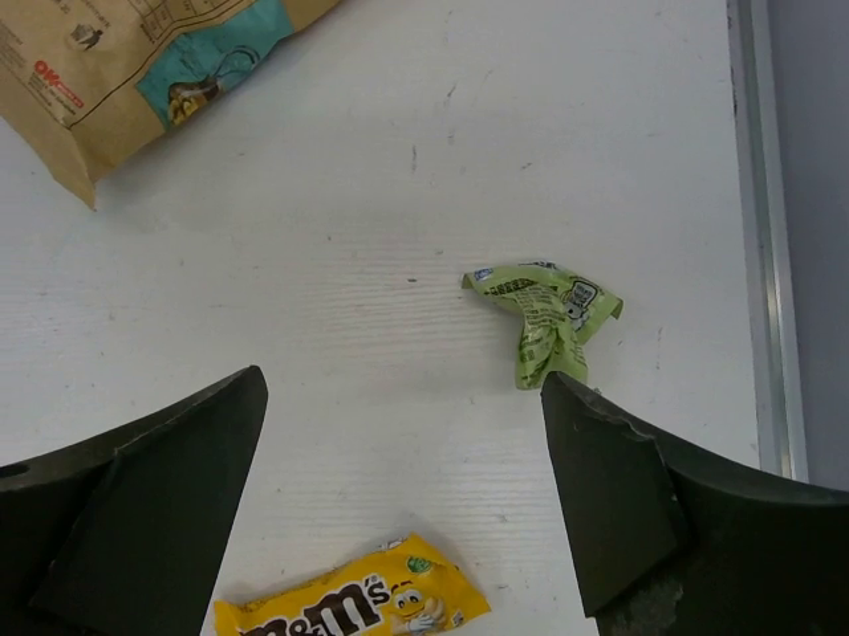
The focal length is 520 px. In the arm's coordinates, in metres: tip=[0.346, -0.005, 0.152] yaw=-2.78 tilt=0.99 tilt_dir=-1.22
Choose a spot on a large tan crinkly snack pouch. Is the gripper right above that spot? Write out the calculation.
Large tan crinkly snack pouch: at (98, 73)
Spot straight below the gripper: (409, 381)
Offset right in the image ≈ -0.135 m
Offset up in the image ≈ 0.131 m
Image right, in the arm's axes = (cos(yaw), sin(yaw)) = (cos(-2.78), sin(-2.78)) = (-0.935, -0.354)
Image up, in the arm's axes = (-sin(yaw), cos(yaw)) = (0.354, -0.935)
Move = offset right * image right + offset up * image up = -0.135 * (-0.935, -0.354) + 0.131 * (0.354, -0.935) = (0.173, -0.075) m
Target = tip + move = (0.346, -0.005) + (0.173, -0.075) = (0.519, -0.080) m
Length of the move = sqrt(0.173^2 + (-0.075)^2) = 0.189 m
Lined up (within 0.02 m)? 0.189 >= 0.02, so no
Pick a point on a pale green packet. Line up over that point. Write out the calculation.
Pale green packet: at (564, 308)
Spot straight below the gripper: (409, 381)
Offset right in the image ≈ 0.079 m
Offset up in the image ≈ 0.037 m
Image right, in the arm's axes = (cos(yaw), sin(yaw)) = (cos(-2.78), sin(-2.78)) = (-0.935, -0.354)
Image up, in the arm's axes = (-sin(yaw), cos(yaw)) = (0.354, -0.935)
Move = offset right * image right + offset up * image up = 0.079 * (-0.935, -0.354) + 0.037 * (0.354, -0.935) = (-0.061, -0.063) m
Target = tip + move = (0.346, -0.005) + (-0.061, -0.063) = (0.285, -0.068) m
Length of the move = sqrt((-0.061)^2 + (-0.063)^2) = 0.088 m
Lined up before moving (within 0.02 m)? 0.088 >= 0.02, so no
